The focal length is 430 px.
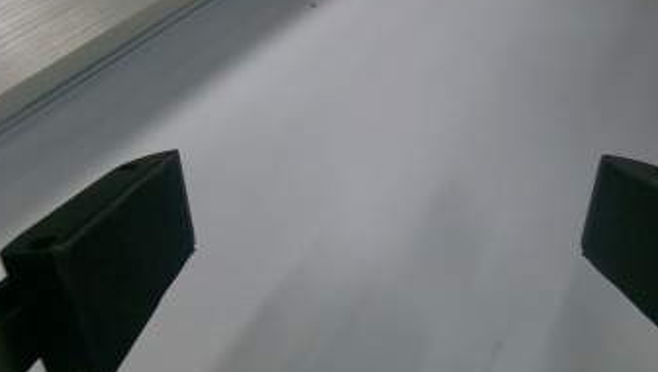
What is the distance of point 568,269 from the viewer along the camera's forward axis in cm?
13.7

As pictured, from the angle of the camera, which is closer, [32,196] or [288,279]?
[288,279]

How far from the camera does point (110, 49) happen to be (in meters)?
0.190

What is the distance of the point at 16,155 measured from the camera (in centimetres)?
17.1

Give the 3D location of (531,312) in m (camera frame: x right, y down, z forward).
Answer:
(0.064, 0.040, 0.130)

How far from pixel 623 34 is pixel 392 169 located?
14.6 cm

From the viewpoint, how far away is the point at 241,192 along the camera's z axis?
0.518 ft

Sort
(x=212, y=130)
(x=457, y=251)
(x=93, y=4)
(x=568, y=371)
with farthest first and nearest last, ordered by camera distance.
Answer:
(x=93, y=4)
(x=212, y=130)
(x=457, y=251)
(x=568, y=371)

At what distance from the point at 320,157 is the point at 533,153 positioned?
0.084 meters

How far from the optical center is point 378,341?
0.127m

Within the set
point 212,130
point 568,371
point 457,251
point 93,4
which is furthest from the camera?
point 93,4

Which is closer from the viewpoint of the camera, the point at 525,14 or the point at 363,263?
the point at 363,263

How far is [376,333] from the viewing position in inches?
5.05

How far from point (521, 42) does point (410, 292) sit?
0.139 metres

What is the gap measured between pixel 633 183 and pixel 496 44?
0.142 metres

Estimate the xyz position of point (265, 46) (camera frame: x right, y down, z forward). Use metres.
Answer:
(-0.029, -0.066, 0.200)

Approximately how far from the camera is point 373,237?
14.6cm

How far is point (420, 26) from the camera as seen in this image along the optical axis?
0.673 ft

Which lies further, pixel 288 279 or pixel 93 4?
pixel 93 4

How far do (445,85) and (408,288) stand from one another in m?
0.095

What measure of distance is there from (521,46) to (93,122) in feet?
0.634

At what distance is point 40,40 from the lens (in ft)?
0.604

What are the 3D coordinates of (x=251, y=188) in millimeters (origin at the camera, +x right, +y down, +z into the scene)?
(-28, 1, 159)
